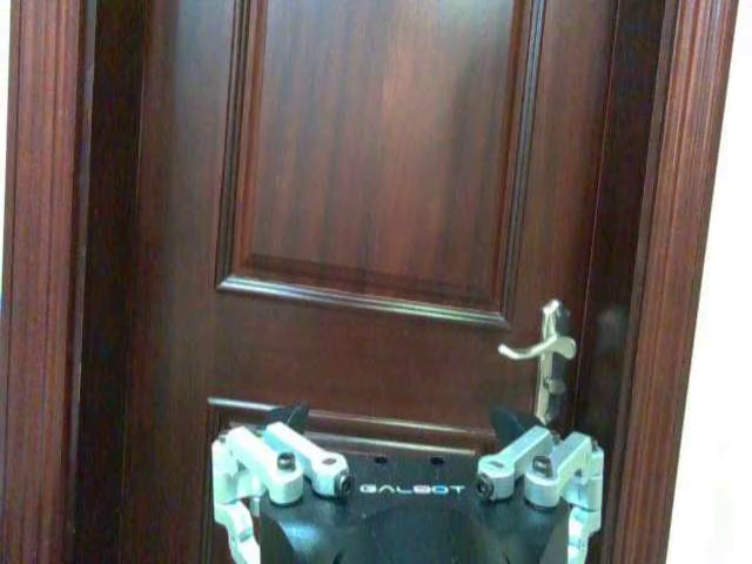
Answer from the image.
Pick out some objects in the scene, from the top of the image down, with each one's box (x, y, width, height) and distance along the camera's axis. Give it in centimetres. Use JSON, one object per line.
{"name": "brown wooden door", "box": [122, 0, 494, 562], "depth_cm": 56.3}
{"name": "silver door handle", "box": [498, 300, 79, 124], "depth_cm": 54.2}

